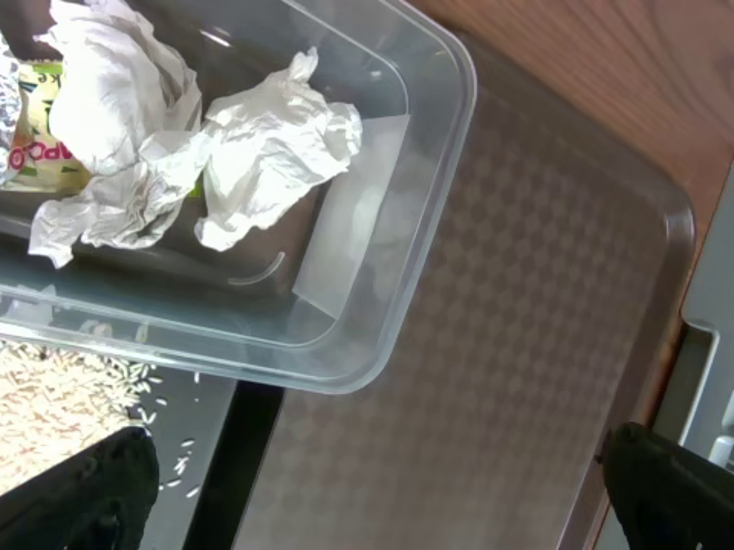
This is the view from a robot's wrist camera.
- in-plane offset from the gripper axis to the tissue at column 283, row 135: Left 3.4cm / up 3.8cm
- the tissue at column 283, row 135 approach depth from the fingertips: 11.8cm
